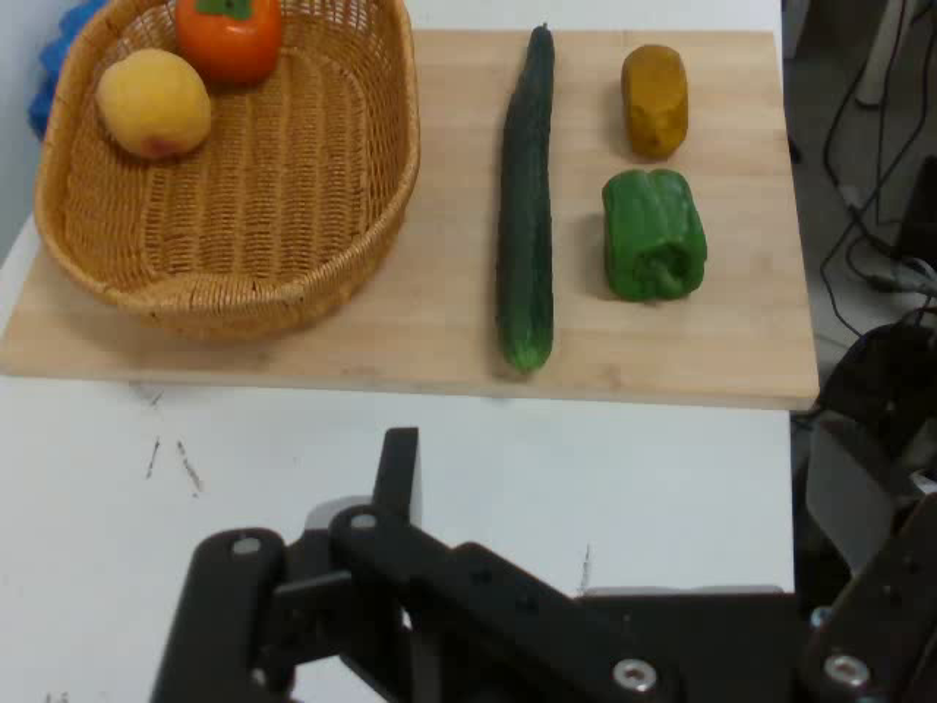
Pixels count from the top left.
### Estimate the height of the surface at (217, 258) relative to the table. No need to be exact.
2 centimetres

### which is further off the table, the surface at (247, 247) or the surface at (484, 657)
the surface at (484, 657)

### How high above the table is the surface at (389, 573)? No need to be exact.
41 centimetres

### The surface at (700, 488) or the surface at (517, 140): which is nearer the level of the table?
the surface at (700, 488)

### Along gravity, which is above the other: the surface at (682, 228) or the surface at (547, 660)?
the surface at (547, 660)

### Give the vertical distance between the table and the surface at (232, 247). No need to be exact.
2 centimetres

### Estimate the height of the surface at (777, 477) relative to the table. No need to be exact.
0 centimetres

